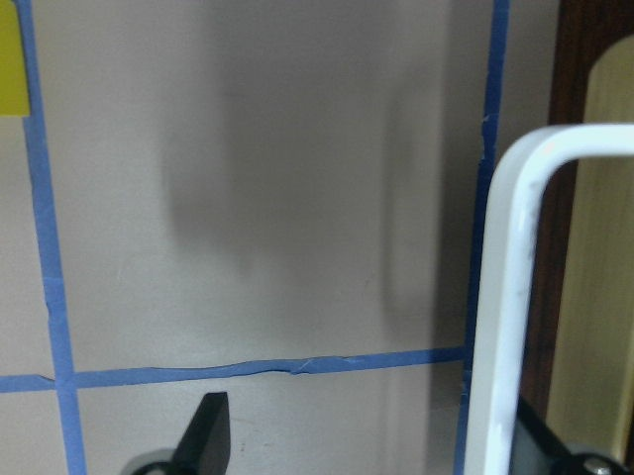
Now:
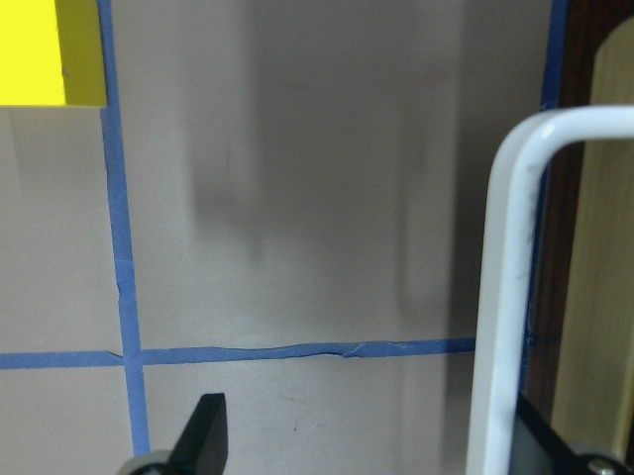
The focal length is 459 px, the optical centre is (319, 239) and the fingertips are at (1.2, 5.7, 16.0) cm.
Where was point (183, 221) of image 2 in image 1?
[117, 236]
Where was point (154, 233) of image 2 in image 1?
[85, 248]
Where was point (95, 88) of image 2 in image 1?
[15, 96]
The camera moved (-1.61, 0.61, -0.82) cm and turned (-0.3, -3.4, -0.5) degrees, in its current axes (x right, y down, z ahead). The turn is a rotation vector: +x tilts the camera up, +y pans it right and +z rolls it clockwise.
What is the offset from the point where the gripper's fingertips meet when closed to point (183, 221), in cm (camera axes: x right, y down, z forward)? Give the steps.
In image 1: (117, 236)
Lens distortion: small
Without the rotation = (117, 236) rotated by (0.3, 3.4, 0.5) degrees = (149, 232)
Parallax in x = 149 - 183 = -34 px
Pixels from centre = 149 - 319 = -170 px
Depth = (focal length × move right - pixels from centre × move ahead) / parallax = (459 × (-1.61) - (-170) × (-0.82)) / (-34) = (-738.99 - 139.4) / (-34) = -878.39 / (-34) = 25.8 cm
Right of the camera = (x - centre x) × depth / focal length = (183 - 319) × 25.8 / 459 = -7.6 cm
Down from the camera = (y - centre y) × depth / focal length = (221 - 239) × 25.8 / 459 = -1.0 cm
Offset = (right, down, depth) - fingertips = (-7.6, -1.0, 25.8) - (1.2, 5.7, 16.0) = (-8.8, -6.7, 9.8) cm
Is that point where the fingertips would close? no
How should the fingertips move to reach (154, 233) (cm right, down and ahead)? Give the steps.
In image 1: (85, 248)
Lens distortion: small
Without the rotation = (85, 248) rotated by (0.3, 3.4, 0.5) degrees = (118, 244)
Parallax in x = 118 - 154 = -36 px
Pixels from centre = 118 - 319 = -201 px
Depth = (focal length × move right - pixels from centre × move ahead) / parallax = (459 × (-1.61) - (-201) × (-0.82)) / (-36) = (-738.99 - 164.82) / (-36) = -903.81 / (-36) = 25.1 cm
Right of the camera = (x - centre x) × depth / focal length = (154 - 319) × 25.1 / 459 = -9.0 cm
Down from the camera = (y - centre y) × depth / focal length = (233 - 239) × 25.1 / 459 = -0.3 cm
Offset = (right, down, depth) - fingertips = (-9.0, -0.3, 25.1) - (1.2, 5.7, 16.0) = (-10.2, -6.0, 9.1) cm
Is that point where the fingertips would close? no
